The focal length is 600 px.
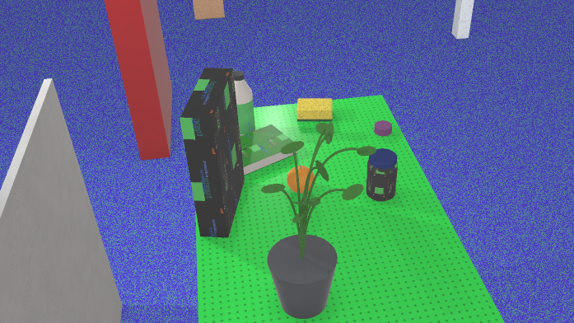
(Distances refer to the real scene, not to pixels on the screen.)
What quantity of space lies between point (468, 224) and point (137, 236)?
4.356 ft

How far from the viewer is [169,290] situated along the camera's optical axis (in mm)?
2171

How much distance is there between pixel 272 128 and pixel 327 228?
0.39m

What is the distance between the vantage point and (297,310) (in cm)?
107.5

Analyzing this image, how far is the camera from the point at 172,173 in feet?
9.04

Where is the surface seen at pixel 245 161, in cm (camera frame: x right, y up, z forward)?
(-10.2, -0.1, 146.3)

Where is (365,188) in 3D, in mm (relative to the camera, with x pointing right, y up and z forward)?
(184, -63, 1403)

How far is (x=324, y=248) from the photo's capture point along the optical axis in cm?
108.2

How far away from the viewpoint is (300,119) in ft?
5.42

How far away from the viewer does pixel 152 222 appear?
247.9 centimetres

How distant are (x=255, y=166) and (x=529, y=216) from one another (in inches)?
56.65

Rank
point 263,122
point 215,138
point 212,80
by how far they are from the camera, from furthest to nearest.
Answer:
point 263,122 → point 212,80 → point 215,138

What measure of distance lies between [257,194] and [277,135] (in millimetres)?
213

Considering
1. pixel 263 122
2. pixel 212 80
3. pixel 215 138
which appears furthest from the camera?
pixel 263 122

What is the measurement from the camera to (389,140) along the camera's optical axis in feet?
5.13

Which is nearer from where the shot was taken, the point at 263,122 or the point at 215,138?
the point at 215,138

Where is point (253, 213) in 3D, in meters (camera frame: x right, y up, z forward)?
(-0.076, -0.117, 1.344)

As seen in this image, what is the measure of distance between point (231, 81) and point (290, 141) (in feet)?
1.02

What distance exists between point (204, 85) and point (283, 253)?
1.255ft

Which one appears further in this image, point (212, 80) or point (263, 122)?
point (263, 122)

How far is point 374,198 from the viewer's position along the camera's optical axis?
1354 mm

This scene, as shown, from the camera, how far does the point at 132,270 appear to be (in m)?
2.26
